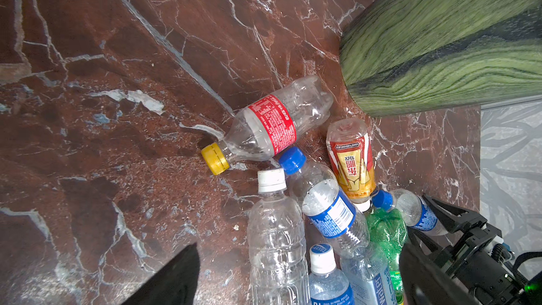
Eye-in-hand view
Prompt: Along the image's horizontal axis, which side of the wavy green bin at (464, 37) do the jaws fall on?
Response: left

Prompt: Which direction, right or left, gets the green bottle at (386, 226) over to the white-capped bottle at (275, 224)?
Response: left

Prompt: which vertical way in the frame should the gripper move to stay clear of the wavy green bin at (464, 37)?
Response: down

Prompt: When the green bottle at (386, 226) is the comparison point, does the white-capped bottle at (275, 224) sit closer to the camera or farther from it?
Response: closer

